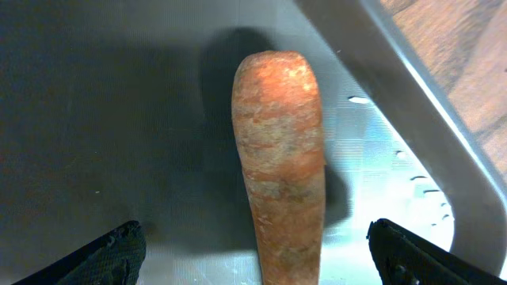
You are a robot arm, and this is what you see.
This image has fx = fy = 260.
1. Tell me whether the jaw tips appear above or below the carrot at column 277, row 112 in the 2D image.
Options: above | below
below
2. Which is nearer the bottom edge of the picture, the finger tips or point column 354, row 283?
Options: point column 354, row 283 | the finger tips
point column 354, row 283
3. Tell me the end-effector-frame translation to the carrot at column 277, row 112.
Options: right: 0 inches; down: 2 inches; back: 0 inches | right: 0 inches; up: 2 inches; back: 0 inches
right: 0 inches; up: 2 inches; back: 0 inches
